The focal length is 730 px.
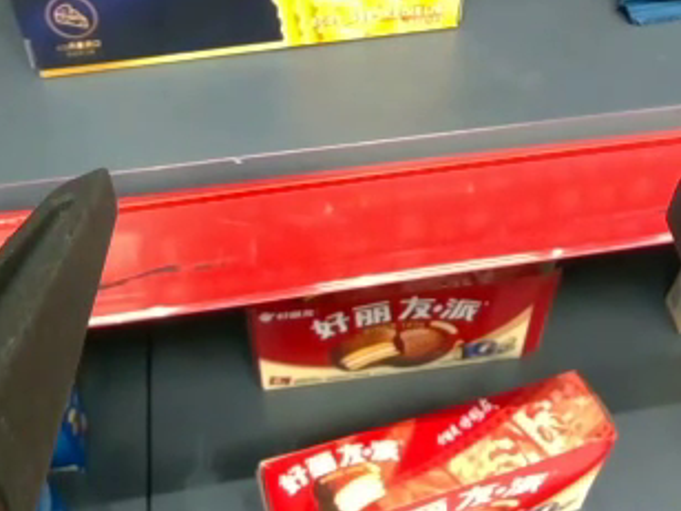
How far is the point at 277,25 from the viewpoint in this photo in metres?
0.32

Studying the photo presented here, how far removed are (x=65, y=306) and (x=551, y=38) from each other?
276mm

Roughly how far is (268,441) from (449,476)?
0.20 meters

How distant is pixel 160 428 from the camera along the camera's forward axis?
0.70m

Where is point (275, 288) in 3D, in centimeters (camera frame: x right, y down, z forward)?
(-2.5, 1.2, 27.7)

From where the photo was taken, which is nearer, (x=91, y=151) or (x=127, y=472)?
(x=91, y=151)

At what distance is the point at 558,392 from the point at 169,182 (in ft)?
1.42

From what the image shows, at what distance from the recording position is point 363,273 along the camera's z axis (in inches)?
11.04

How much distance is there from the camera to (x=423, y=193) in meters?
0.27

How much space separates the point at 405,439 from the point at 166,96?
367 millimetres

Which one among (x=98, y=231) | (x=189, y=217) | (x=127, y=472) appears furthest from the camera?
(x=127, y=472)

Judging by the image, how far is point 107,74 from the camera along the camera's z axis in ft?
0.99

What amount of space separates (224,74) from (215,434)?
465 millimetres

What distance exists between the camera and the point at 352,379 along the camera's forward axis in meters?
0.73

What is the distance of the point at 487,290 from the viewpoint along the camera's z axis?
0.67m

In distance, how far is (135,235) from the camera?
0.26 metres

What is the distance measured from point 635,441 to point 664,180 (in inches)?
19.01

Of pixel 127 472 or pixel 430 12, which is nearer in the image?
pixel 430 12

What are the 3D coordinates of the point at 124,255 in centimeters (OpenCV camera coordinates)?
(-7.7, 0.0, 25.8)

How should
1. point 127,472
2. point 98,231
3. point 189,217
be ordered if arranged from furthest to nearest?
1. point 127,472
2. point 189,217
3. point 98,231

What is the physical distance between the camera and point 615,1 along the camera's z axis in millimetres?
340

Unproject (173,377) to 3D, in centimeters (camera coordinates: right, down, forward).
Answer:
(-16.5, 12.0, 72.5)

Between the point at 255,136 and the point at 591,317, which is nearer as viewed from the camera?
the point at 255,136
